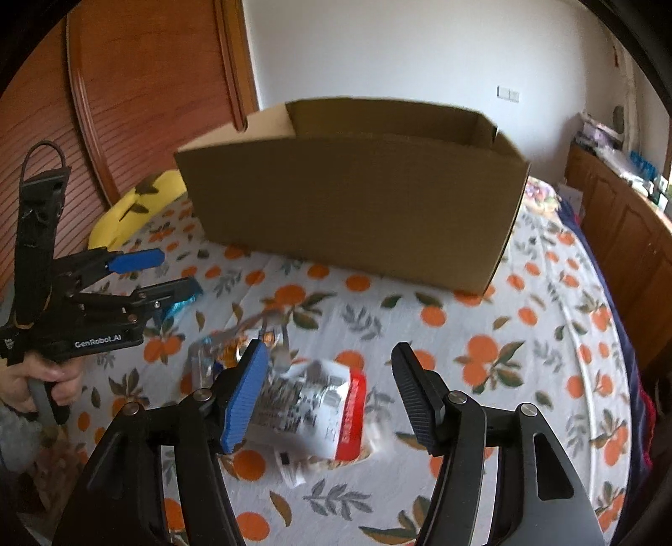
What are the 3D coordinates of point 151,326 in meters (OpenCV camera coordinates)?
(-0.172, 0.047, 0.204)

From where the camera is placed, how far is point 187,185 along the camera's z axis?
0.747 ft

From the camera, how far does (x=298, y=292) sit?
220mm

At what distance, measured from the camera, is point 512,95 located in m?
1.096

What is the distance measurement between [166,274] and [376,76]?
1903 mm

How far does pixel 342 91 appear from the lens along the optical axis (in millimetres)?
1567

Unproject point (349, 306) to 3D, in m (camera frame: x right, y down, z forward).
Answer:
(0.016, 0.023, 0.204)

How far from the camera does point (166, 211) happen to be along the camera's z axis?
379mm

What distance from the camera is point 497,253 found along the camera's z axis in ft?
0.520

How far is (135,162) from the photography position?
590mm

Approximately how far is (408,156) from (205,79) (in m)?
1.077

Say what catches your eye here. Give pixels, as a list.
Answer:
- red band (352, 416)
- wooden wall panel (139, 93)

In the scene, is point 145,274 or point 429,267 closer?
point 429,267

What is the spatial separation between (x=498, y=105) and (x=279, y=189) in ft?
6.394

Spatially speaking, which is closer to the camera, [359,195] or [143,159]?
[359,195]

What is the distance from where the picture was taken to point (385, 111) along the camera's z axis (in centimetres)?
30.5

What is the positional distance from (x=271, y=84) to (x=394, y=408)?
231.6 cm
